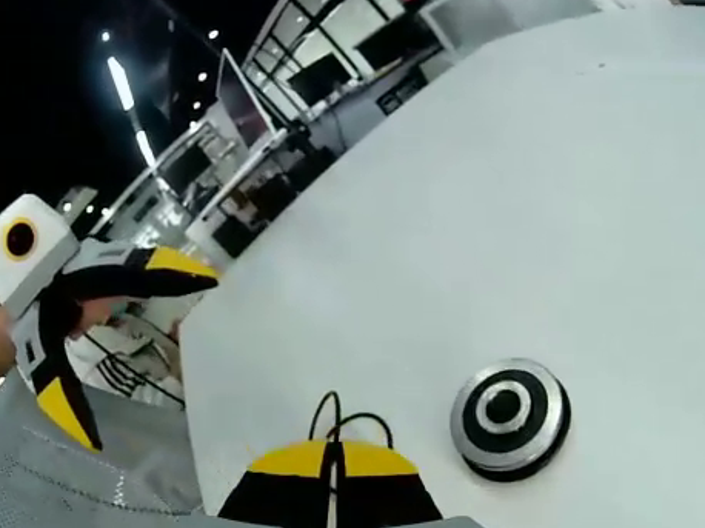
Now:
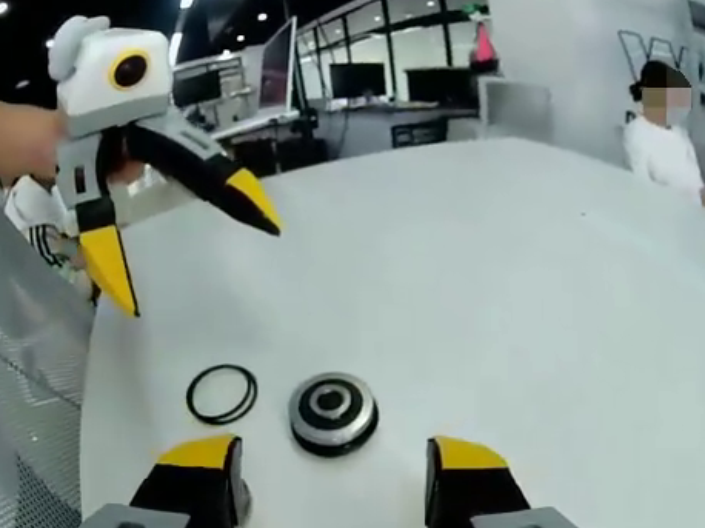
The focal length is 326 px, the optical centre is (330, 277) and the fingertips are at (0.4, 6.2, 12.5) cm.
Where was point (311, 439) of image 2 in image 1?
[501, 469]
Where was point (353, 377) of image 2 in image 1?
[518, 361]
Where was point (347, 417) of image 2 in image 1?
[534, 420]
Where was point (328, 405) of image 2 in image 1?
[505, 416]
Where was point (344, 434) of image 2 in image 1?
[539, 443]
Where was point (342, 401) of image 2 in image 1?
[520, 401]
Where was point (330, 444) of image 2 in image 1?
[524, 464]
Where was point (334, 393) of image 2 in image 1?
[505, 395]
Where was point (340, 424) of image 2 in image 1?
[529, 432]
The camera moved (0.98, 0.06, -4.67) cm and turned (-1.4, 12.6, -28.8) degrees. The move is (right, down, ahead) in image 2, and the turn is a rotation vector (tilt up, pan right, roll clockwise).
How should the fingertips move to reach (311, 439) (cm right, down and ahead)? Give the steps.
Same point in image 1: (501, 469)
Lens distortion: too large to triangulate
Depth ≈ 13.8 cm
Right of the camera ≈ -0.9 cm
Down from the camera ≈ 7.5 cm
Offset = (right, down, depth) - fingertips = (-0.9, 7.5, 13.8) - (0.4, 6.2, 12.5) = (-1.3, 1.3, 1.3) cm
Between the fingers? maybe
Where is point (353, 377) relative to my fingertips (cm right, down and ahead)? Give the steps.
Same point in image 1: (518, 361)
Lens distortion: too large to triangulate
Depth ≈ 16.3 cm
Right of the camera ≈ 1.2 cm
Down from the camera ≈ 5.2 cm
Offset = (right, down, depth) - fingertips = (1.2, 5.2, 16.3) - (0.4, 6.2, 12.5) = (0.8, -1.0, 3.8) cm
Between the fingers? no
